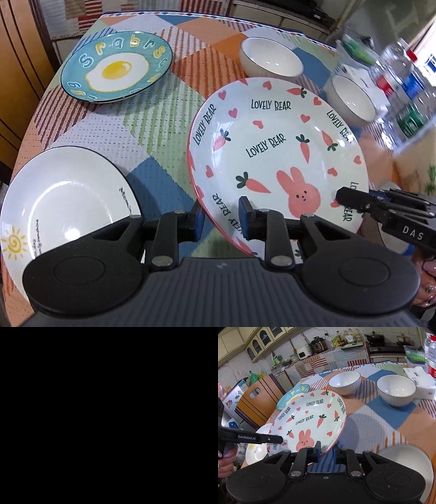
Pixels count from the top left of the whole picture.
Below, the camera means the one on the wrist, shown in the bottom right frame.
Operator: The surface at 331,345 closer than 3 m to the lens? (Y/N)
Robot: Y
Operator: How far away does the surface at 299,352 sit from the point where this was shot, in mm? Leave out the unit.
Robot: 1321
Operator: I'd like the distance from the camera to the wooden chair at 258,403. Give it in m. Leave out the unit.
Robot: 0.61
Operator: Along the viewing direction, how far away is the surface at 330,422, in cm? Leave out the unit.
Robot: 18
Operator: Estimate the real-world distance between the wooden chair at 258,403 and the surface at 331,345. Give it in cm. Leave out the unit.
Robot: 142
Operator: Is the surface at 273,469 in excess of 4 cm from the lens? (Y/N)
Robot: Y
